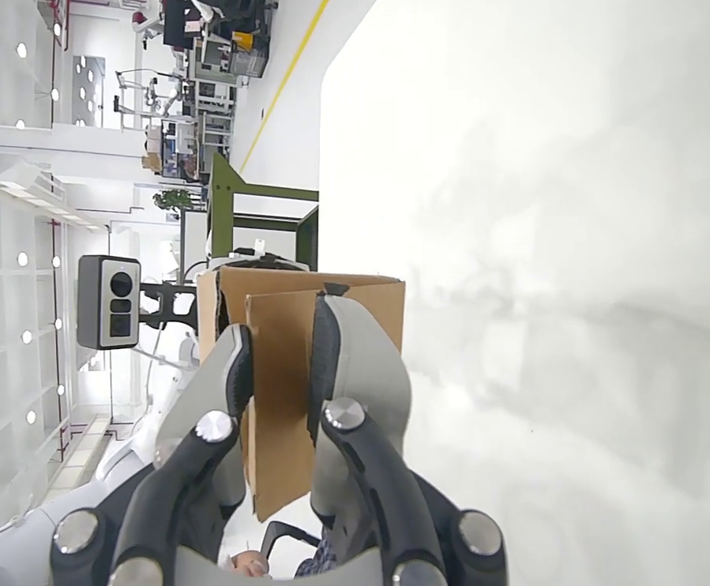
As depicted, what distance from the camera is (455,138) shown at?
0.364m

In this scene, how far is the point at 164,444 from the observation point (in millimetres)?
78

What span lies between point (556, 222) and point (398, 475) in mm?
246

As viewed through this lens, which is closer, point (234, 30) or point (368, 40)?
point (368, 40)

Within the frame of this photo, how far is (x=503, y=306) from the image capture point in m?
0.309

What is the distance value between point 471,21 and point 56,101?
7180 millimetres

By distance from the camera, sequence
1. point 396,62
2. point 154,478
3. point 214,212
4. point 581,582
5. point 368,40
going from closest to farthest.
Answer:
point 154,478 < point 581,582 < point 396,62 < point 368,40 < point 214,212

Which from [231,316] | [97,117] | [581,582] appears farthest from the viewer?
[97,117]

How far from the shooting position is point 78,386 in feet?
18.335

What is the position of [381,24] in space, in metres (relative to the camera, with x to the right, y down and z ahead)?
(0.031, -0.326, 0.481)

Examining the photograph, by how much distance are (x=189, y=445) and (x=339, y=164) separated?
1.909 ft

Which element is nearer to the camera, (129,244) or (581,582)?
(581,582)

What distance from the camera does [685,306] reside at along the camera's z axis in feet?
0.651

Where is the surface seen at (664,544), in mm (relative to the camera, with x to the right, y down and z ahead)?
(166, 132, 194)

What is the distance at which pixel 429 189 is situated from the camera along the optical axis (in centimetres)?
40.0

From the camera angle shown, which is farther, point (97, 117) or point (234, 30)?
point (97, 117)

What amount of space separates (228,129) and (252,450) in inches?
209.27

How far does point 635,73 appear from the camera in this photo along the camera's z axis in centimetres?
22.3

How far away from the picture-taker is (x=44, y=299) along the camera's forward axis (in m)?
5.423

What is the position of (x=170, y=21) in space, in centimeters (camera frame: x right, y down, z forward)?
(-158.5, -237.2, 317.6)

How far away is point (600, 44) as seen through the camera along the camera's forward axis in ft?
0.791

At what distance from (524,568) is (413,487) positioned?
0.954 feet
